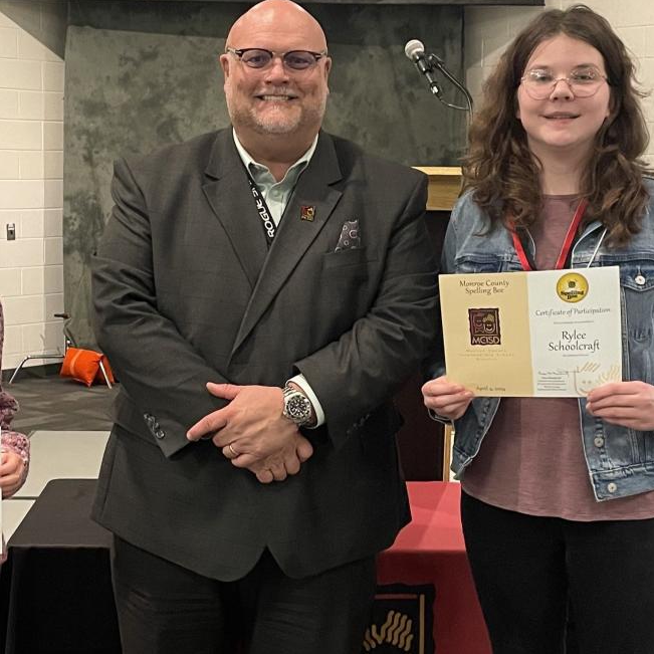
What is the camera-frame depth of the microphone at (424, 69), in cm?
361.7
